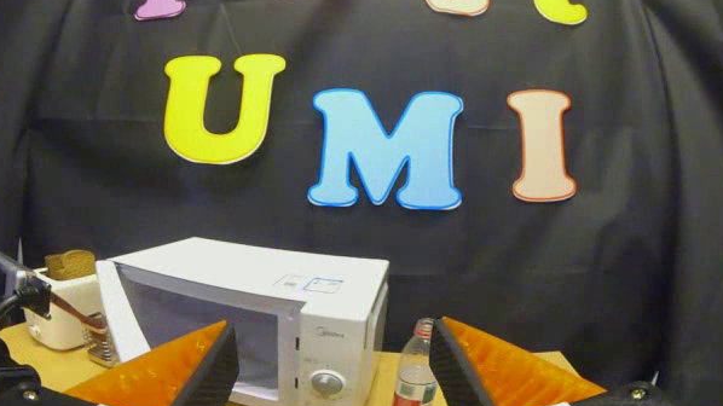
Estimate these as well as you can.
I'd like the distance from the camera to the microwave at (316, 326).
=> 17.3 in.
Give me the depth of the spot at pixel (219, 22).
=> 35.5 in.
In the actual world, the spot at pixel (485, 52) is how far from the microwave at (316, 326)?
=> 31.8 in.
quick check: the spot at pixel (145, 295) or the spot at pixel (59, 228) closer to cam?
=> The spot at pixel (145, 295).
Where along the depth axis is the spot at pixel (603, 299), counting from the camera?
=> 32.7 in.
I need the actual distance from the spot at pixel (635, 249) to the spot at pixel (59, 228), not the on-screen one.
=> 61.8 in.
Is the spot at pixel (485, 52) less than 50 in away from where the picture was taken? Answer yes or no.
=> Yes.
